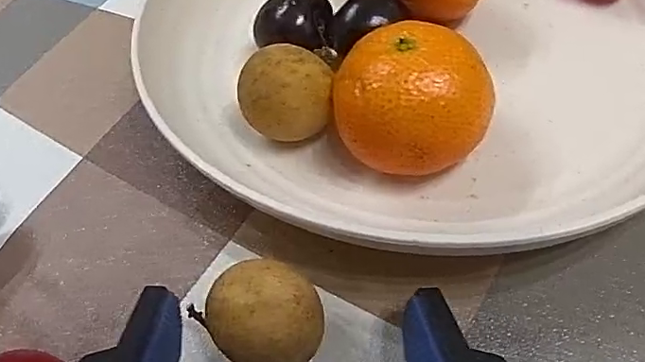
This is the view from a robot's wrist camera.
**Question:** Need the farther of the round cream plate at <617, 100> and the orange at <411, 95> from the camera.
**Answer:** The round cream plate

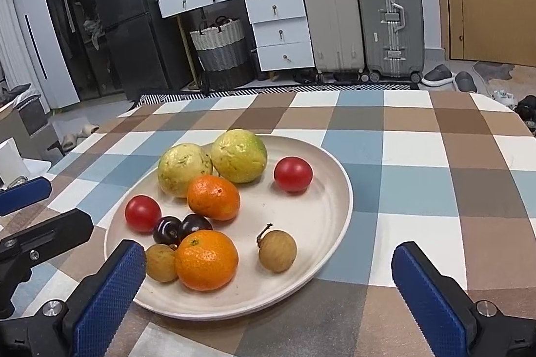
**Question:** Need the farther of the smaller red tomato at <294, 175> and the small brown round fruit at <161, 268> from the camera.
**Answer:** The smaller red tomato

